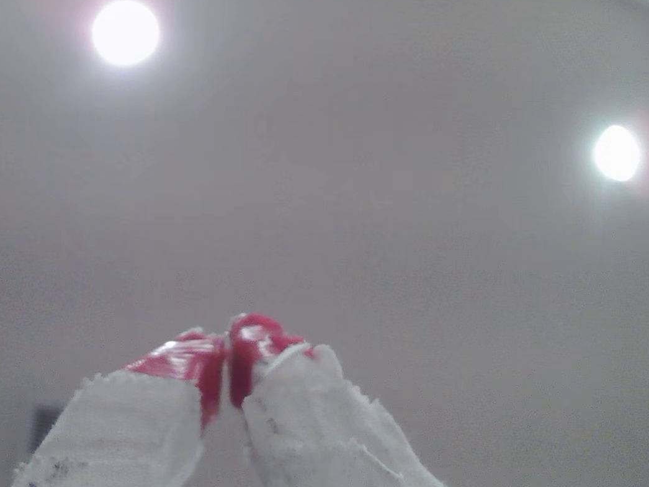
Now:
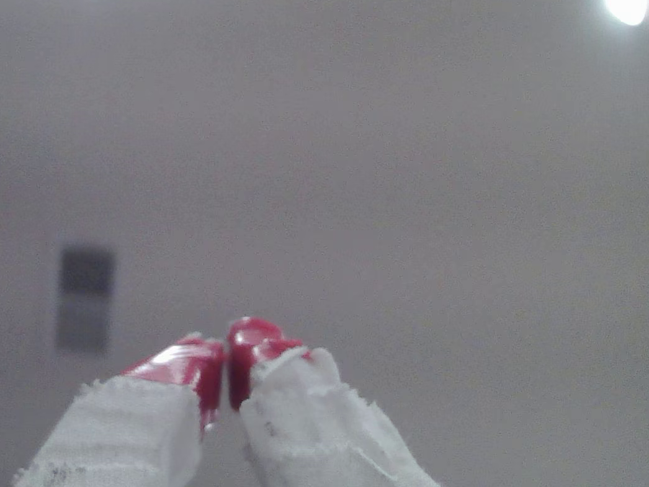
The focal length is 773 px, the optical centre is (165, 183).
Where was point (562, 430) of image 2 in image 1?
out of view
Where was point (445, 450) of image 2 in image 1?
out of view
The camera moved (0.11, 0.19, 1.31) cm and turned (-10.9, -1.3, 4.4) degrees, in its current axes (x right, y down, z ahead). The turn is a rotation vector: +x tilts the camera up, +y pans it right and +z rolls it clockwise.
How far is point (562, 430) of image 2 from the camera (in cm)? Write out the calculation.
In image 1: out of view, so can't triangulate
Depth by eye ~ 96.6 cm
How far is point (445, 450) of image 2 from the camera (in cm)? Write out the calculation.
In image 1: out of view, so can't triangulate
Depth by eye ~ 97.6 cm
